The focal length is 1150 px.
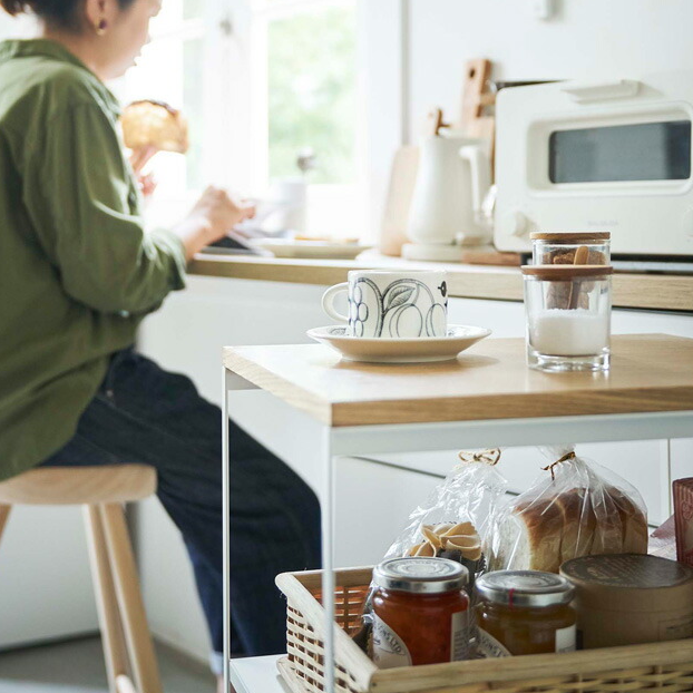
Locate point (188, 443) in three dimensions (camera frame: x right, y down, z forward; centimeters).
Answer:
(-25, 15, 182)

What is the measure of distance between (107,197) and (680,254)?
2.66 feet

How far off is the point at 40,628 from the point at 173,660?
0.34 meters

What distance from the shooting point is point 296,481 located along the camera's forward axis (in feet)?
6.12

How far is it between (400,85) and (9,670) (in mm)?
1572

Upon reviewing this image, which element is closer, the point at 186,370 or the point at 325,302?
the point at 325,302

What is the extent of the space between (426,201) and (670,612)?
1252 millimetres

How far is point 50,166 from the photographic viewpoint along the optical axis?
1653mm

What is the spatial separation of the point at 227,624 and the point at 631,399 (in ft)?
1.51

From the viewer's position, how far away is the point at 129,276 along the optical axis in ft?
5.54

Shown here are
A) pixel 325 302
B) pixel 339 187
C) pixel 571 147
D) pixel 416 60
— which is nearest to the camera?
pixel 325 302

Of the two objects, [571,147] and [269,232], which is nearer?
[571,147]

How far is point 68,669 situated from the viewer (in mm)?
2622

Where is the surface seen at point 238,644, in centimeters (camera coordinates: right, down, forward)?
(-18, 51, 196)

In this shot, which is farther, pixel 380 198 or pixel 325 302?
pixel 380 198

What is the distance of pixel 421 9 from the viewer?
2.40 m

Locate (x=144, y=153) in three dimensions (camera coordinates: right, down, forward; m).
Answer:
(-0.40, -0.39, 2.30)

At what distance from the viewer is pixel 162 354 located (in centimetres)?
260

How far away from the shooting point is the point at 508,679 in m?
0.78

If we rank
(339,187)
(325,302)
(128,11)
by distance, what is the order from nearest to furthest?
(325,302), (128,11), (339,187)

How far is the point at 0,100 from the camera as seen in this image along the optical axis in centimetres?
172

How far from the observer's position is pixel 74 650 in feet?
9.03

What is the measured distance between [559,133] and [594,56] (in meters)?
0.46
